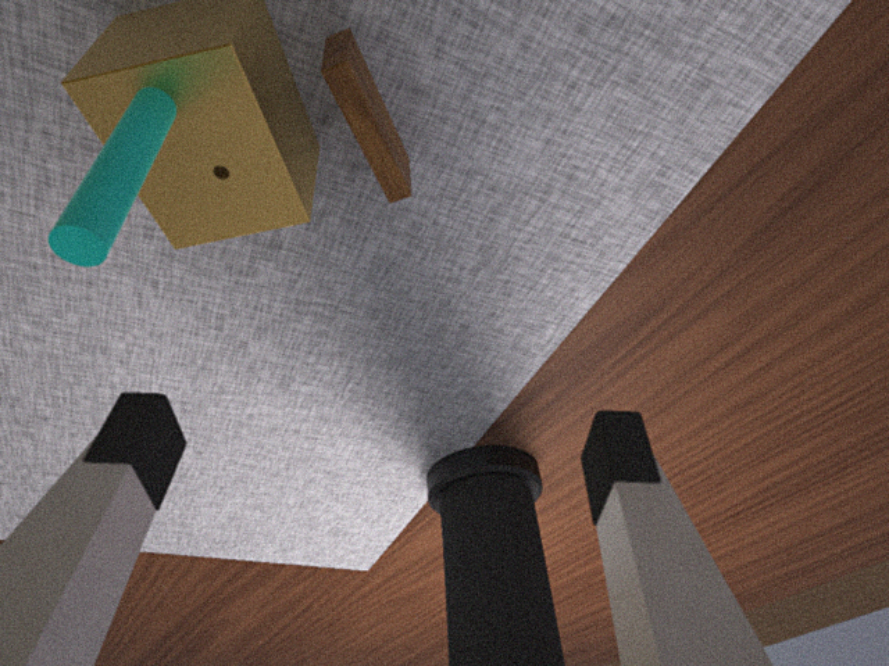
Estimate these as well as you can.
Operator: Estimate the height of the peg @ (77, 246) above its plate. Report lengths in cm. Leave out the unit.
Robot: 6.7
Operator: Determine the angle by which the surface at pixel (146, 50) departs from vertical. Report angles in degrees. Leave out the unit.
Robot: 0
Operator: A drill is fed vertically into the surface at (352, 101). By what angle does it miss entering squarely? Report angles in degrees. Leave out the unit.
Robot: 0
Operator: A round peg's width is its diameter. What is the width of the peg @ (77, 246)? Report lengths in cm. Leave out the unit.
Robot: 1.2
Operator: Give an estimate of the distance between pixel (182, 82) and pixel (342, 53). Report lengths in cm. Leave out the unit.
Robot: 5.4
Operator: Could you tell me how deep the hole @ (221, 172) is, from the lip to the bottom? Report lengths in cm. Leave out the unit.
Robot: 0.6
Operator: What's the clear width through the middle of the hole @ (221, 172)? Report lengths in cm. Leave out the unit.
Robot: 0.5
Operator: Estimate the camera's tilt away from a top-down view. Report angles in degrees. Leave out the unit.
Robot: 47
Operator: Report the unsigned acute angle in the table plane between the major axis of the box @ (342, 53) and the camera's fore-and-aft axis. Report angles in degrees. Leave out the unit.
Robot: 16
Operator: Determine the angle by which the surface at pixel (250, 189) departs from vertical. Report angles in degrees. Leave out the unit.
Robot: 90
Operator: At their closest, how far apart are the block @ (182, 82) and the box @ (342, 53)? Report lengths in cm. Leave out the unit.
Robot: 1.7
